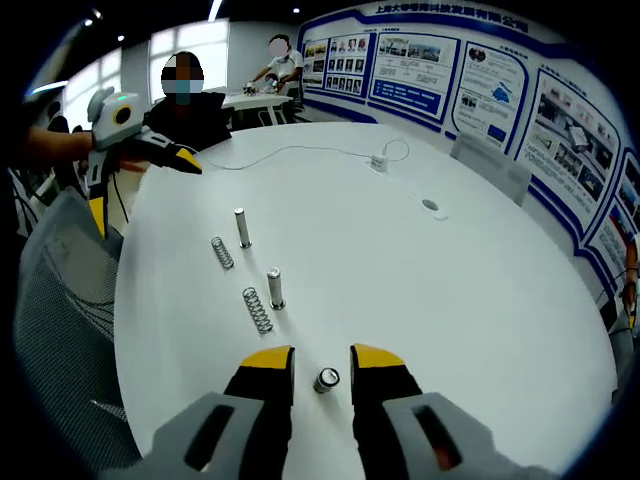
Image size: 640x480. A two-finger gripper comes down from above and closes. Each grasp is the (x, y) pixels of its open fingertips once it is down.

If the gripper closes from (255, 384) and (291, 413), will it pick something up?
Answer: No

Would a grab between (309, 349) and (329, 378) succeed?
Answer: No

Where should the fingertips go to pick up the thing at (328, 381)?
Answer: [[307, 369], [342, 395]]

